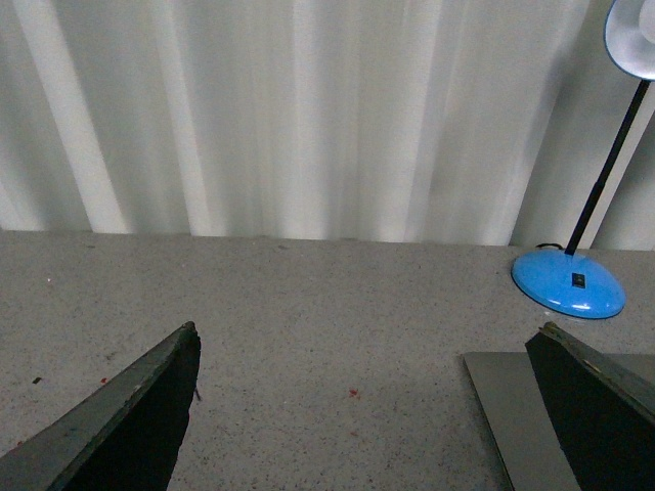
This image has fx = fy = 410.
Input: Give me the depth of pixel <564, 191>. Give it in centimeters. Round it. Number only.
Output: 61
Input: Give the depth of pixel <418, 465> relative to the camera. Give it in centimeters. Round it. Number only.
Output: 33
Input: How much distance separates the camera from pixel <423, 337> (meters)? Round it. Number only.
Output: 0.46
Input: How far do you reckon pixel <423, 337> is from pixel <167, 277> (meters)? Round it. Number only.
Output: 0.33
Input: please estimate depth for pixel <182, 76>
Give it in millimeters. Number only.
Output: 500
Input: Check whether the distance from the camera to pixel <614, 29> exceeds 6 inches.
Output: yes
